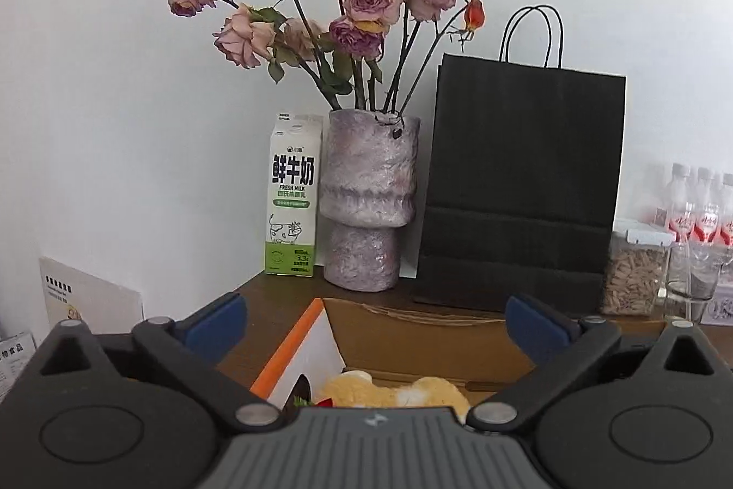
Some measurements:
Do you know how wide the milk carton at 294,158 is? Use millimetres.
Approx. 70 mm
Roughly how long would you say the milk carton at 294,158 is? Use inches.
Approx. 9.0 in
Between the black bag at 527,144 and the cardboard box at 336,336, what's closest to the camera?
The cardboard box
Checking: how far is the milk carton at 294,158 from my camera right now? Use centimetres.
Approx. 55.5 cm
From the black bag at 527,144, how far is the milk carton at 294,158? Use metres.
Approx. 0.313 m
